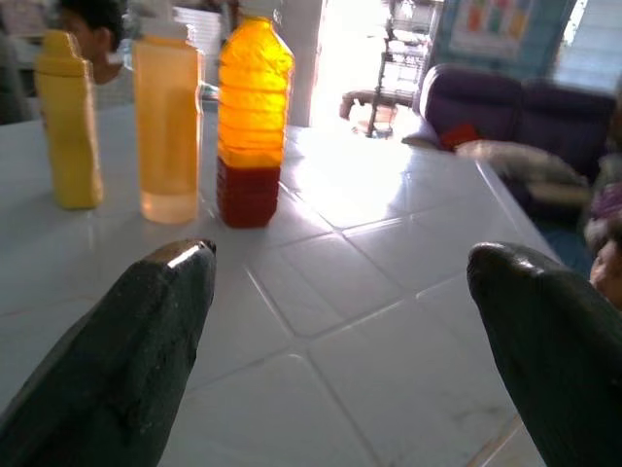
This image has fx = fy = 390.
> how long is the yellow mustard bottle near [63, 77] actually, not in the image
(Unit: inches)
roughly 5.9 inches
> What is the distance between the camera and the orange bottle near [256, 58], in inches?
roughly 12.8 inches
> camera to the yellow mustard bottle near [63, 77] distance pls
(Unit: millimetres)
roughly 326 millimetres
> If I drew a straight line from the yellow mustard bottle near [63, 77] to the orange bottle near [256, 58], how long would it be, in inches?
roughly 6.3 inches
